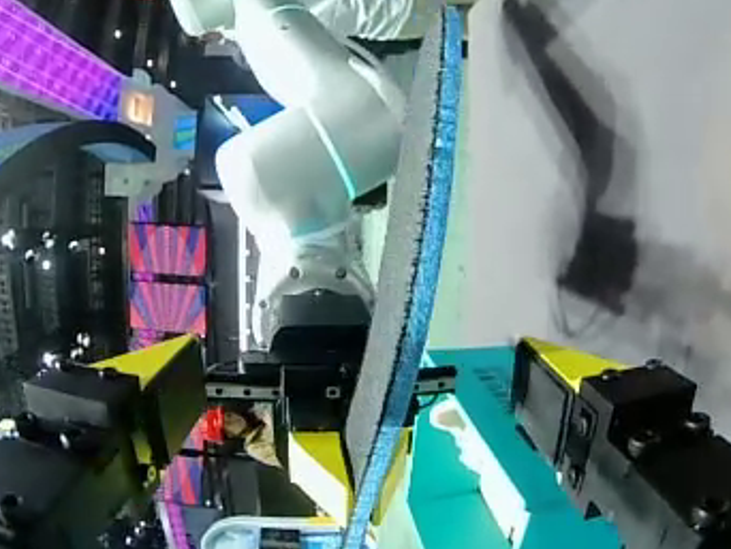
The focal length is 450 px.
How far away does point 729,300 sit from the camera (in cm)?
26.5

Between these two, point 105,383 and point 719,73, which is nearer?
point 105,383

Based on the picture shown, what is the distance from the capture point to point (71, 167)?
4820 mm

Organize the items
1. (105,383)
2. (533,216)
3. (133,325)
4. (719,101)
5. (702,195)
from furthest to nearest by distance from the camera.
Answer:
(133,325) > (533,216) > (702,195) > (719,101) > (105,383)

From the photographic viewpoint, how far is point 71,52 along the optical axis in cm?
395.3

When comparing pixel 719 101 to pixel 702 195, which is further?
pixel 702 195

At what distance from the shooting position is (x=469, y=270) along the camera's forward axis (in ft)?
2.841

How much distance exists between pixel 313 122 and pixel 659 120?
0.321m

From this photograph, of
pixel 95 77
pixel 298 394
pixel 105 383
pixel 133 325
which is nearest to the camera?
pixel 105 383

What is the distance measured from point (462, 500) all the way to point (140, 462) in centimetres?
76.6

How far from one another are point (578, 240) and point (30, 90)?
521.2cm

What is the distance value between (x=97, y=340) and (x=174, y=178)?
266.3 centimetres

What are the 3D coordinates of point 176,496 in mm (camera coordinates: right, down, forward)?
(-2987, 3728, 6240)

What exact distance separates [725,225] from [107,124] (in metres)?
5.817

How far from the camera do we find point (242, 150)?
0.374 metres

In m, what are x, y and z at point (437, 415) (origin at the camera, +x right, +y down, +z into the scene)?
(0.099, 0.205, 0.624)

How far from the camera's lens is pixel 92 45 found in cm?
454.8

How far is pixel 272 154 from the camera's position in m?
0.374

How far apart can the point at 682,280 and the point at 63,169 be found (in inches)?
238.54

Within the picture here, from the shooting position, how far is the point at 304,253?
363 millimetres

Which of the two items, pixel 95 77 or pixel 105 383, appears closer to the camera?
pixel 105 383

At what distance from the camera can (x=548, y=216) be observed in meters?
0.558

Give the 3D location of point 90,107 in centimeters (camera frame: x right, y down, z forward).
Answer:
(-347.6, -189.6, 462.1)
